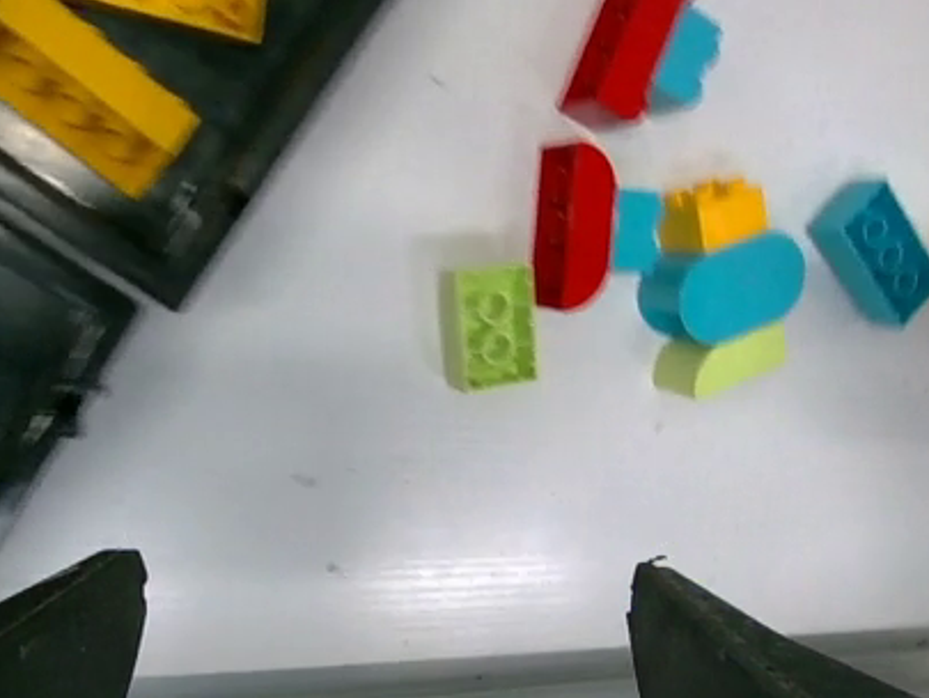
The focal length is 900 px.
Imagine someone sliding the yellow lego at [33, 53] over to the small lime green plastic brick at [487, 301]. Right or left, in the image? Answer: Right.
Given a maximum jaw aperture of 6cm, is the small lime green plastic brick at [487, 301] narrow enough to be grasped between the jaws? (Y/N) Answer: Y.
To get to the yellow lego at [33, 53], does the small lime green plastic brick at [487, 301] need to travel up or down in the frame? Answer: Up.
